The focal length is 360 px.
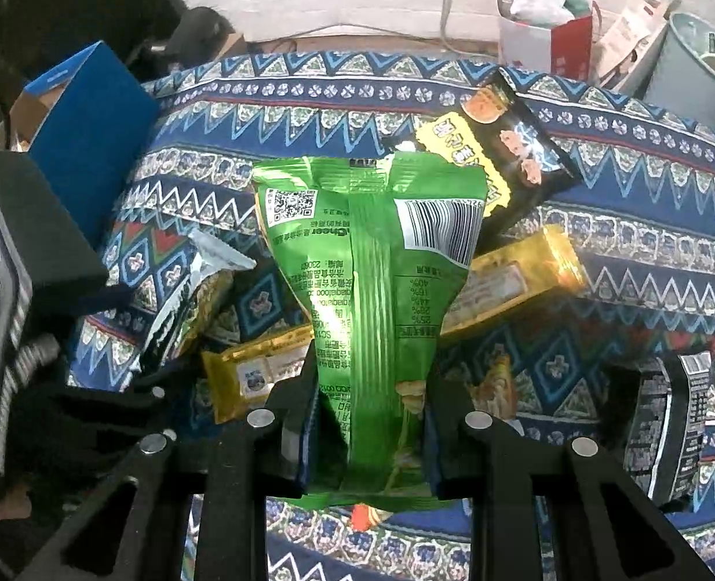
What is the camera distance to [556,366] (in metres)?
0.178

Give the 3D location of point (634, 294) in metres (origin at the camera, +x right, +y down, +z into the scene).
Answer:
(0.171, 0.006, 0.174)

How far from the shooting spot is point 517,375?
182 mm

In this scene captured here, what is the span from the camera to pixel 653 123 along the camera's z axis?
169 millimetres

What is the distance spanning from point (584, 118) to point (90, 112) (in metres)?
0.390

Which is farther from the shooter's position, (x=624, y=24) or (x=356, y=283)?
(x=624, y=24)

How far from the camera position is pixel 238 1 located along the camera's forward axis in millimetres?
675

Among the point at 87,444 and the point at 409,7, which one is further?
the point at 409,7

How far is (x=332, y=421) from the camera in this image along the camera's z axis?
0.091m

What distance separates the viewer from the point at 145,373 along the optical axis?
183mm

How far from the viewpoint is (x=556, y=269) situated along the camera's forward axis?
16.8 cm

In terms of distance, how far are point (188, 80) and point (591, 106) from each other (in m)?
0.358

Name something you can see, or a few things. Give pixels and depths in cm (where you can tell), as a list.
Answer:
- blue open box [89, 120]: 21.6 cm
- red bag [547, 33]: 38.5 cm
- black packet [668, 422]
- green snack bag [379, 260]: 9.1 cm
- bucket [697, 62]

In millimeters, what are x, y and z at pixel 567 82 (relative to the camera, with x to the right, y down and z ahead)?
(151, -147, 192)

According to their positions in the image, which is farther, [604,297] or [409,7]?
[409,7]

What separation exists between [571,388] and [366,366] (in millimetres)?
150

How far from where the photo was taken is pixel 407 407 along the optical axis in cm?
9.0

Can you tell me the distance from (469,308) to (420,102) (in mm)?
150
